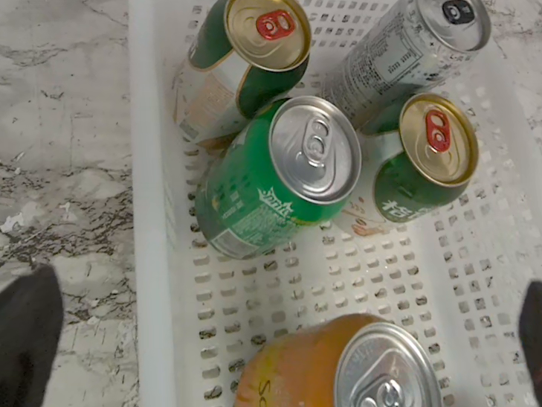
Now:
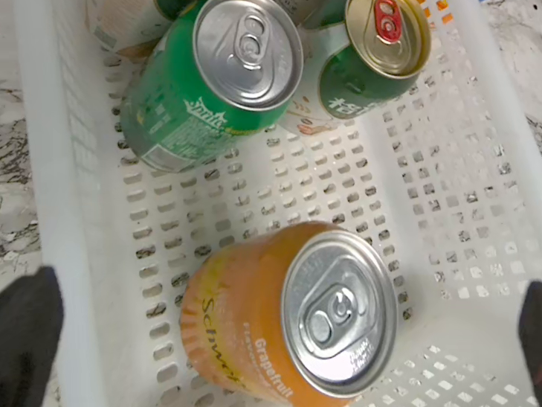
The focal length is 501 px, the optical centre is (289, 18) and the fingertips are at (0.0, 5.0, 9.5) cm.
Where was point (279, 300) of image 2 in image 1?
[332, 383]
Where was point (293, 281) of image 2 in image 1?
[345, 365]
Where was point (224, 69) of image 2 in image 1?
[293, 164]
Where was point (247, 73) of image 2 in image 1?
[312, 169]
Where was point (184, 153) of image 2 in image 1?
[250, 239]
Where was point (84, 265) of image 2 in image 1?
[169, 330]
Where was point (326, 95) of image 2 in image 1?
[380, 197]
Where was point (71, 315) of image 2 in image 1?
[155, 380]
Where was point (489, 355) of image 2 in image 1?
out of view
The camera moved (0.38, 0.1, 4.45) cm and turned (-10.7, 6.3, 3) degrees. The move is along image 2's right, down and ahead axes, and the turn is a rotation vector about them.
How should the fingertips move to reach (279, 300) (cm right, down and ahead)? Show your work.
In image 1: (332, 383)
Lens distortion: small, but non-square pixels can throw off triangulation
Depth ≈ 18.7 cm
Right of the camera ≈ -0.4 cm
Down from the camera ≈ 9.9 cm
From the fingertips = (right, down, depth) - fingertips = (-0.4, 9.9, 18.7) - (0.0, 5.0, 9.5) = (-0.4, 4.9, 9.2) cm
Between the fingers? no
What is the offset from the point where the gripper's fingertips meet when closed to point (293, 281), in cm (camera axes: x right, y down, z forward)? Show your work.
In image 1: (345, 365)
Lens distortion: small, but non-square pixels can throw off triangulation
Depth ≈ 19.1 cm
Right of the camera ≈ 0.1 cm
Down from the camera ≈ 9.4 cm
From the fingertips = (right, down, depth) - fingertips = (0.1, 9.4, 19.1) - (0.0, 5.0, 9.5) = (0.1, 4.4, 9.6) cm
Between the fingers? no
